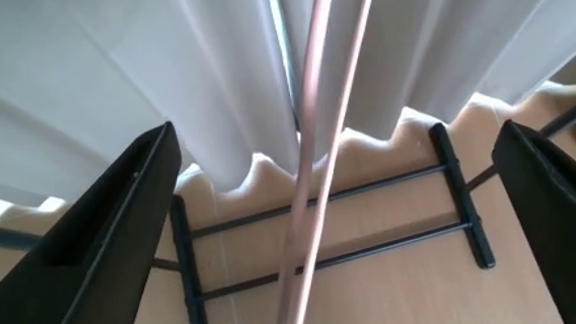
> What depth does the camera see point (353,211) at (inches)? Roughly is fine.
46 in
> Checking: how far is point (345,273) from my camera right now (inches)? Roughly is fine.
44 in
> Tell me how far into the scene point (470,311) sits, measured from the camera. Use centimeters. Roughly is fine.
107 cm
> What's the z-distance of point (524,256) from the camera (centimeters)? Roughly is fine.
109 cm
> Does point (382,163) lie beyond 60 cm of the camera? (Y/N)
Y
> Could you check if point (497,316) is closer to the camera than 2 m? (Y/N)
Y
